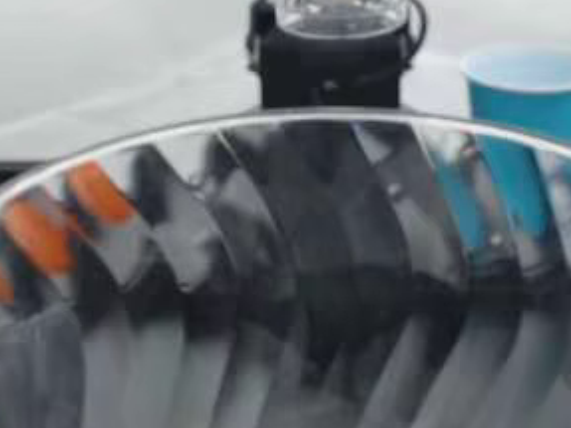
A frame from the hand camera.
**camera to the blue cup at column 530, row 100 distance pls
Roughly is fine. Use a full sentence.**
From where the picture was taken, the blue cup at column 530, row 100 is about 82 centimeters away.

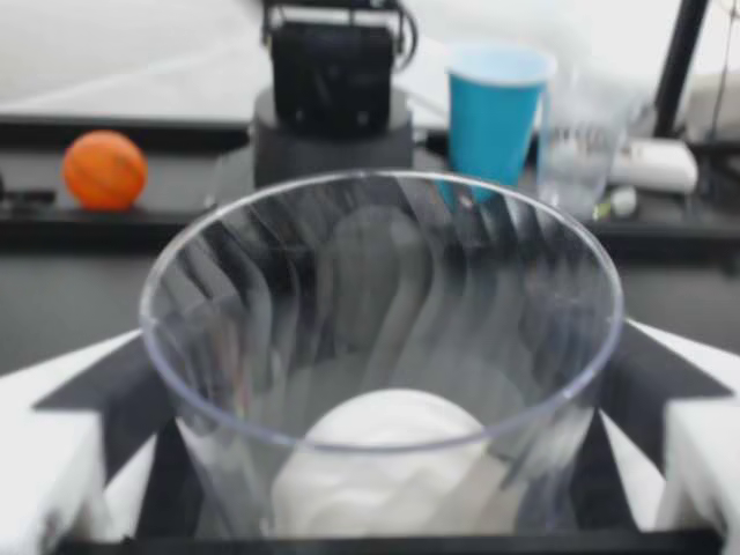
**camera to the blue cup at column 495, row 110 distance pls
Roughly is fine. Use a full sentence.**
From where the picture was taken, the blue cup at column 495, row 110 is about 60 centimeters away.

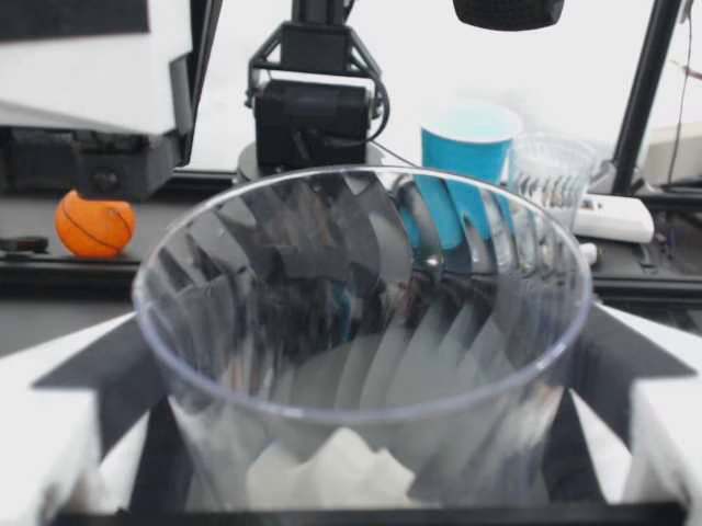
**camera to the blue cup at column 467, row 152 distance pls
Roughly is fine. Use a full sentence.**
From where the picture was taken, the blue cup at column 467, row 152 is about 59 centimeters away.

